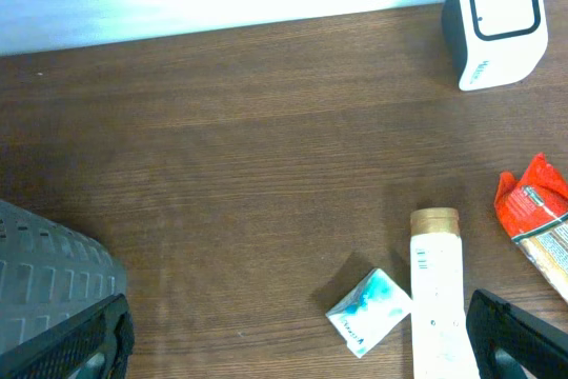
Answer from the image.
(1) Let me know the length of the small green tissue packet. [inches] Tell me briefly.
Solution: Somewhere around 2.9 in.
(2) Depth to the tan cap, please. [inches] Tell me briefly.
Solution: Estimated at 13.9 in.
